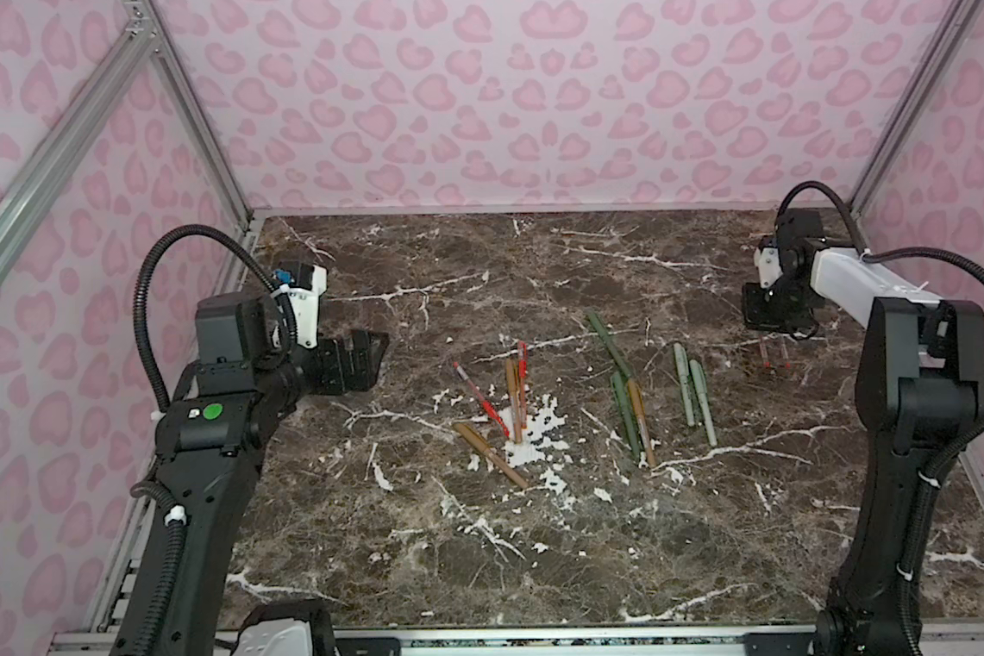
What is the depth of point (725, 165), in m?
1.199
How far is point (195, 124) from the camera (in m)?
1.079
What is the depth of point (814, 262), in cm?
79.1
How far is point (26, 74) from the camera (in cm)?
74.8
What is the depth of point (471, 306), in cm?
109.1
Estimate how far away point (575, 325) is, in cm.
106.8
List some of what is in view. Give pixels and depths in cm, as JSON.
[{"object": "gold pen", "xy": [512, 369], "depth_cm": 100.2}, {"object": "gold pen thin", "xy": [635, 386], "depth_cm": 98.4}, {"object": "dark green pen short", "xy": [620, 390], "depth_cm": 97.7}, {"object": "dark green pen long", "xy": [590, 312], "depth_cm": 107.1}, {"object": "gold pen", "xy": [462, 427], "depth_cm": 94.4}]
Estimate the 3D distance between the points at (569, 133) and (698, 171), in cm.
26.7
